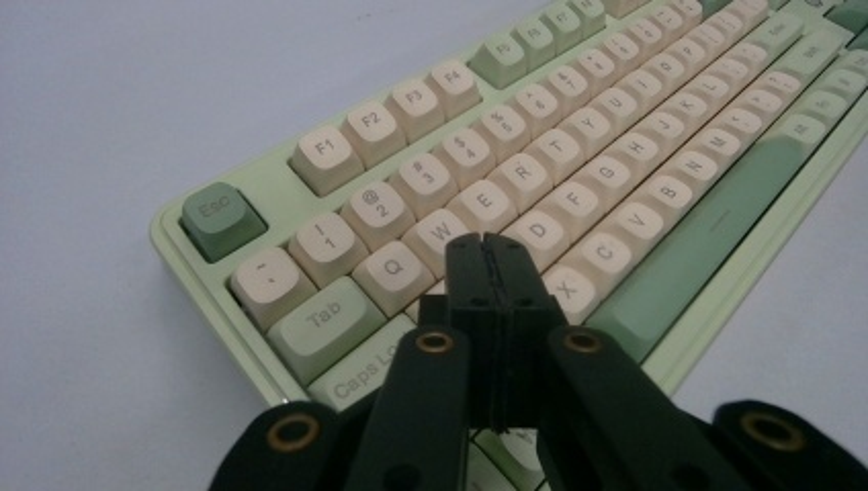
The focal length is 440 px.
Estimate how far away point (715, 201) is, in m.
0.15
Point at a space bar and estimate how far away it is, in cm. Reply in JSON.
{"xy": [637, 314], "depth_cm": 12.5}
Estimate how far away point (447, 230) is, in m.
0.13
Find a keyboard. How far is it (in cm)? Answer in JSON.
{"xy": [633, 136], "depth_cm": 16.2}
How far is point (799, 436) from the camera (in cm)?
5.4
